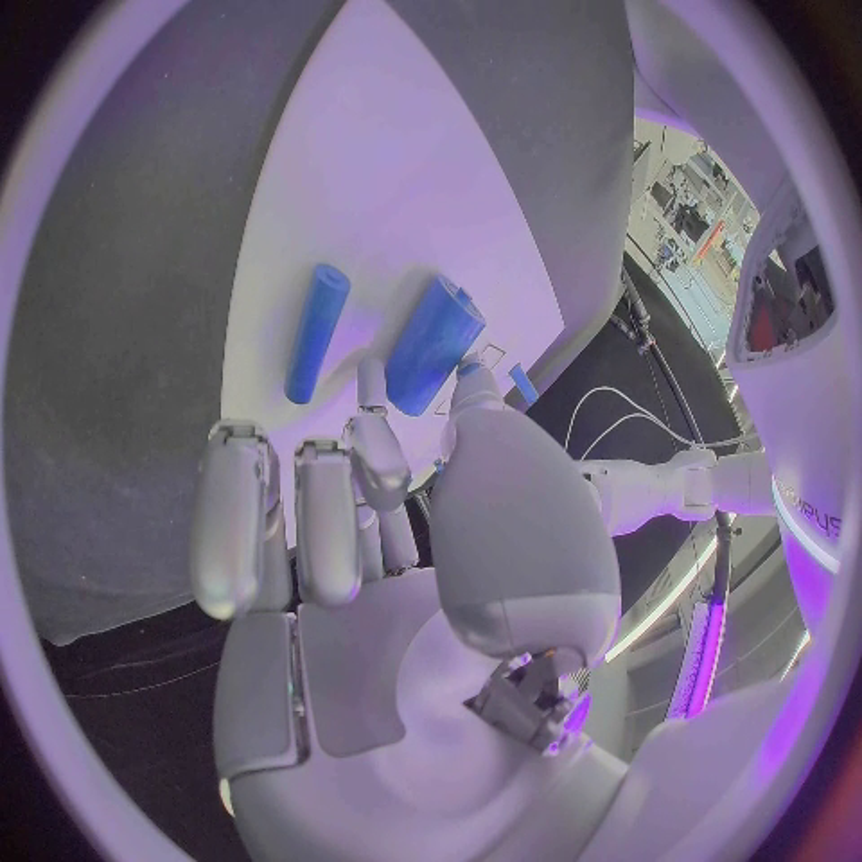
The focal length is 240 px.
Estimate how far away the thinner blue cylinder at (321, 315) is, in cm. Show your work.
Actual size ≈ 4.9 cm
Opposite edges: (299, 402), (334, 268)
Size in pixels = √((334 − 299)² + (402 − 268)²) = 138 px
Distance = focal length × actual size / size in pixels = 240 × 4.9 / 138 = 8.5 cm
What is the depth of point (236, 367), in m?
0.083
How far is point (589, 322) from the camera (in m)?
0.418
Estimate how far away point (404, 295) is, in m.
0.115
